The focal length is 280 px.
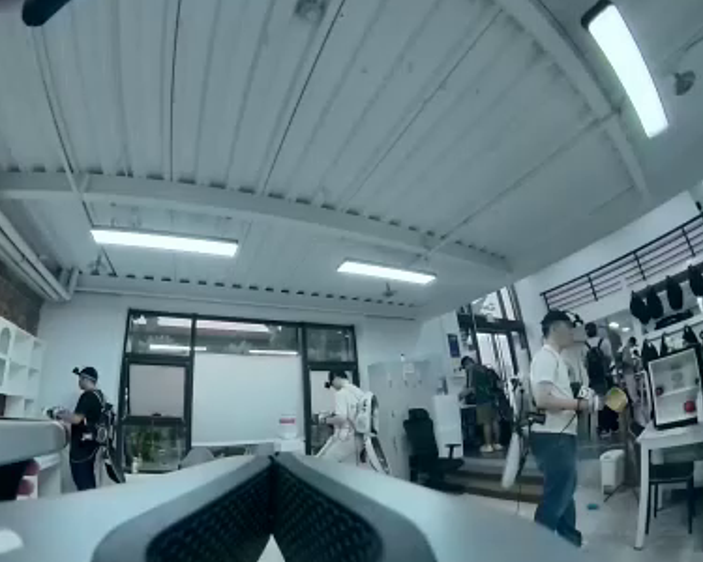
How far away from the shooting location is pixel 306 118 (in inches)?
64.42

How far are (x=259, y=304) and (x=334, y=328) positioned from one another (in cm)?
132.6

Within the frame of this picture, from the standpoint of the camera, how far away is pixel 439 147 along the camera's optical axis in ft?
6.544

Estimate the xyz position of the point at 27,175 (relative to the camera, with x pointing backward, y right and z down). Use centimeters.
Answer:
(-117.0, -225.9, -90.6)

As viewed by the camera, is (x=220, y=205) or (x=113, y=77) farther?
(x=220, y=205)

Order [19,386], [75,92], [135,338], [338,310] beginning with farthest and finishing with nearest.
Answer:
[338,310] → [135,338] → [19,386] → [75,92]

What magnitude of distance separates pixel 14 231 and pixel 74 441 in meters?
1.965

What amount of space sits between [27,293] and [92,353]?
3.563 feet

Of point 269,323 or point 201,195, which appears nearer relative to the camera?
point 201,195

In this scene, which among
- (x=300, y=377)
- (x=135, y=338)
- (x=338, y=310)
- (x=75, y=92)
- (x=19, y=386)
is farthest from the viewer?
(x=338, y=310)

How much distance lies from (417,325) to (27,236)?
5.707 m

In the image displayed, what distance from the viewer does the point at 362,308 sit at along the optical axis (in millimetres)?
4531

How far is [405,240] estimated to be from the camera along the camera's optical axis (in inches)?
109.71

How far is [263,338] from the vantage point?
151.51 inches

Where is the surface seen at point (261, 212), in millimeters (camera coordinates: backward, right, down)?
(-2059, -659, -532)

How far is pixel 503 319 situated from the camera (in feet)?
18.538

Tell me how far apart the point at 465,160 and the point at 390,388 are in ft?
9.442

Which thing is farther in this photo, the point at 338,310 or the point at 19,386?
the point at 338,310

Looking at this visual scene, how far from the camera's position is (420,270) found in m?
3.028

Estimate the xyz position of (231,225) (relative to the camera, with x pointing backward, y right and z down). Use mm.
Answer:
(-2411, -1064, -529)

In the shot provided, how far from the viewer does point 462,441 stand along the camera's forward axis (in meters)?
4.010

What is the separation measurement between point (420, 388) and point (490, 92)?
359.1 centimetres

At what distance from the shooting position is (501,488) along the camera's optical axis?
2743mm
